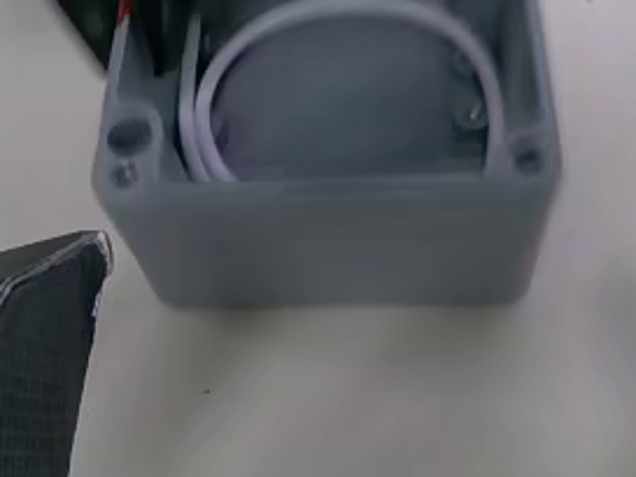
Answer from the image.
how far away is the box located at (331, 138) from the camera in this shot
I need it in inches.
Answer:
6.8 in
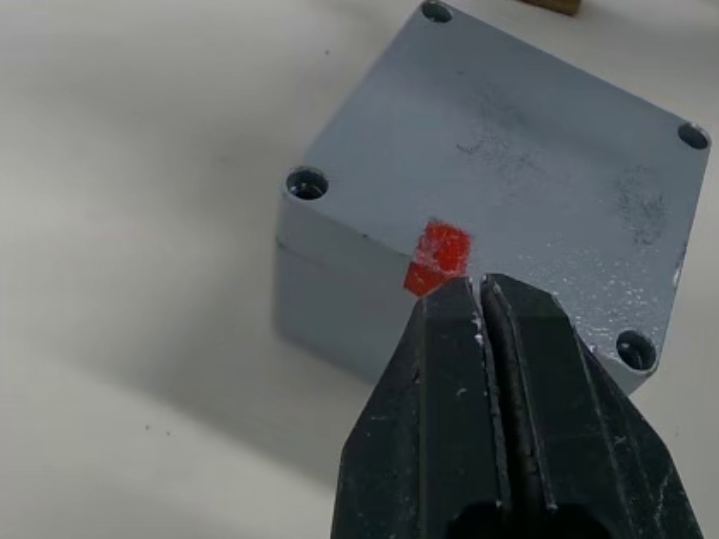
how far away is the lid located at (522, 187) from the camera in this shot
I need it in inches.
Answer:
5.4 in
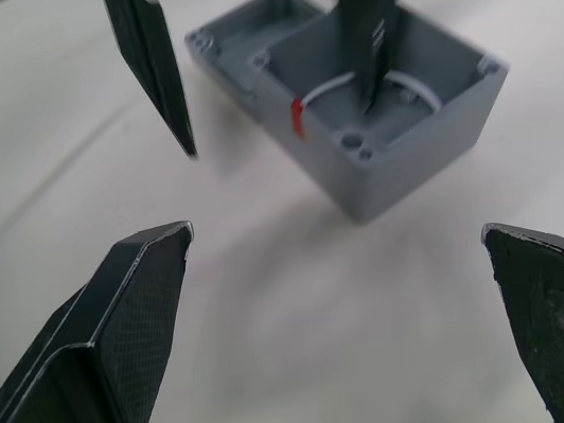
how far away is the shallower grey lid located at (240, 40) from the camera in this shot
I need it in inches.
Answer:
9.3 in
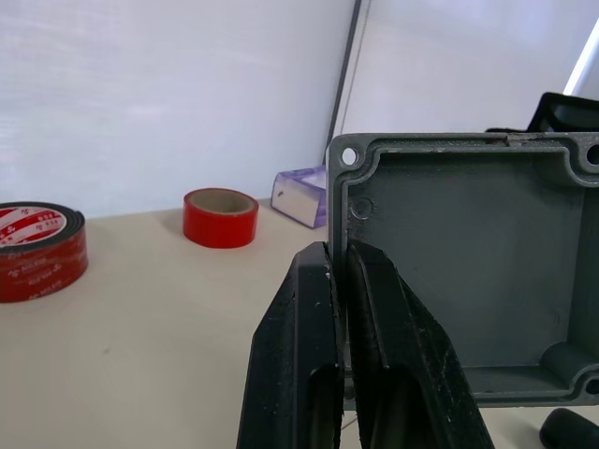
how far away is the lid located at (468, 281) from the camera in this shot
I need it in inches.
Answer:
4.3 in
